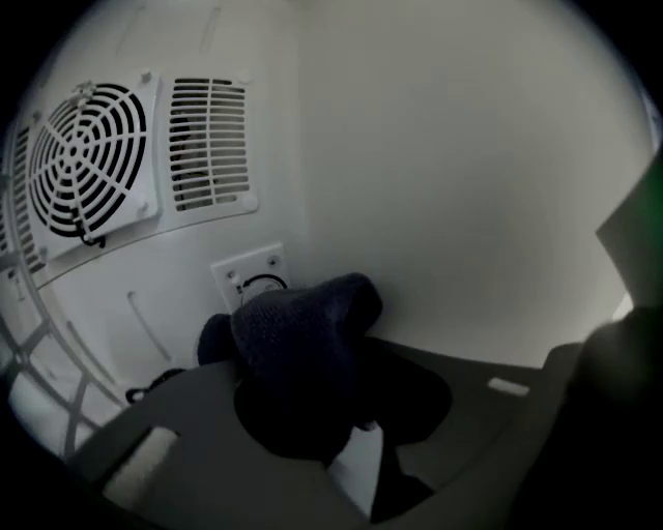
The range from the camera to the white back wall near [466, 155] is 46 millimetres.
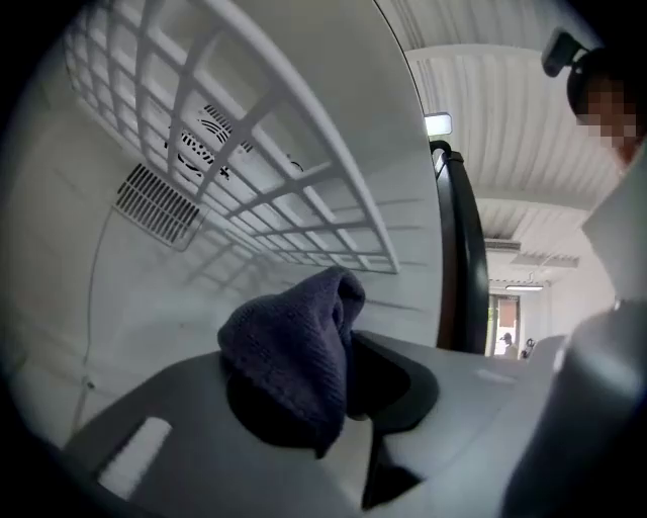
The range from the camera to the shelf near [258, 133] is 53 millimetres.
